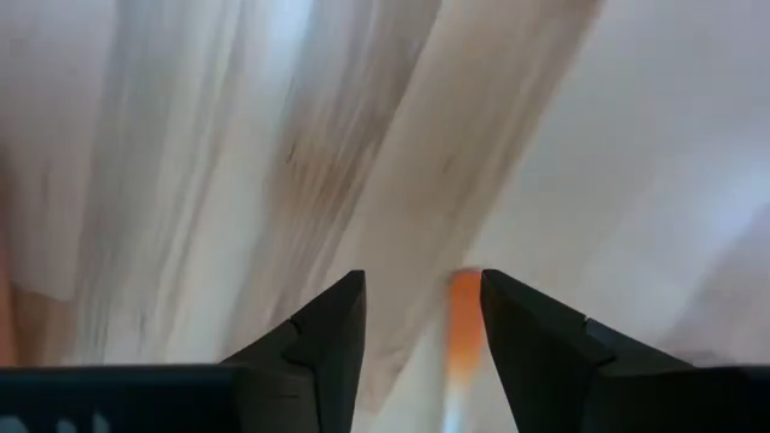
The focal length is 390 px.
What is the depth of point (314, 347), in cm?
6.4
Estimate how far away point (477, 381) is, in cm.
16.8
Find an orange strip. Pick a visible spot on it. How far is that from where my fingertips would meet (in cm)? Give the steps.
Where the fingertips would meet: pixel (425, 288), depth ~ 11.0 cm
Orange strip: pixel (466, 318), depth ~ 15.6 cm
Forward = object depth - fingertip depth = 15.6 - 11.0 = 4.6 cm
Right of the fingertips ~ 2.1 cm
Down from the fingertips ~ 2.0 cm
Total distance = sqrt(forward**2 + right**2 + down**2) = sqrt(4.6**2 + 2.1**2 + 2.0**2) = 5.4 cm
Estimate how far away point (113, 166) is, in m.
0.13
